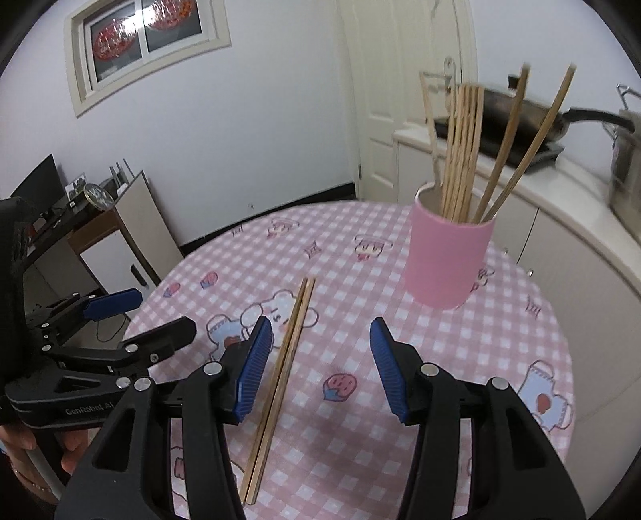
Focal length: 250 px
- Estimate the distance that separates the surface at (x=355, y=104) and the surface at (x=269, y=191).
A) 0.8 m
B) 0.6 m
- A
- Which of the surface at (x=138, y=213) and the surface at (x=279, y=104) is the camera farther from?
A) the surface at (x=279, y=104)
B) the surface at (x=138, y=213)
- A
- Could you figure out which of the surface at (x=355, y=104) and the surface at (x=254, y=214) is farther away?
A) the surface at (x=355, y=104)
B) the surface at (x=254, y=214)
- B
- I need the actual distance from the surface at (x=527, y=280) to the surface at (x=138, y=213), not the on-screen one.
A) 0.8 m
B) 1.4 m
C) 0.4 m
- B
